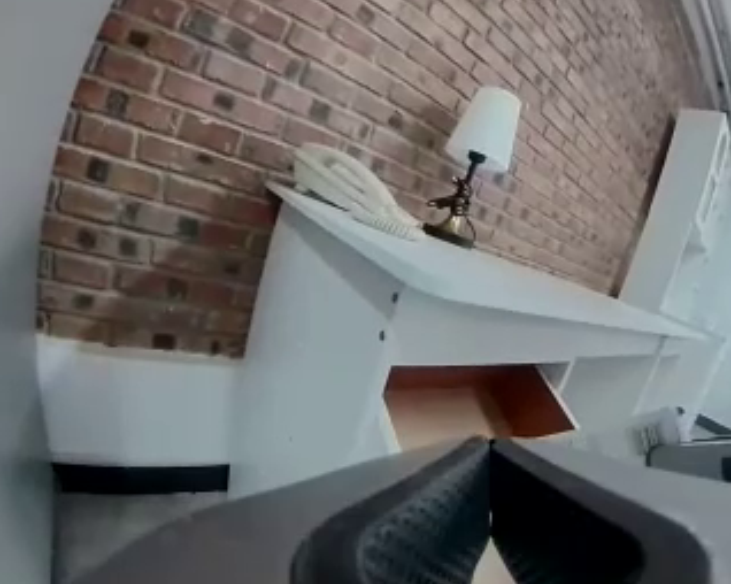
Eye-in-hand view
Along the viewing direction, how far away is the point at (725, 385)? 1.552 m
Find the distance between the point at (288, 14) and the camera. 0.575 m
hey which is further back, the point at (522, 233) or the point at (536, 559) the point at (522, 233)
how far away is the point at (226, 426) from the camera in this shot 0.796 m
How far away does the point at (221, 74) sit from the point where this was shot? 0.582 m
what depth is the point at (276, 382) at 0.509 m
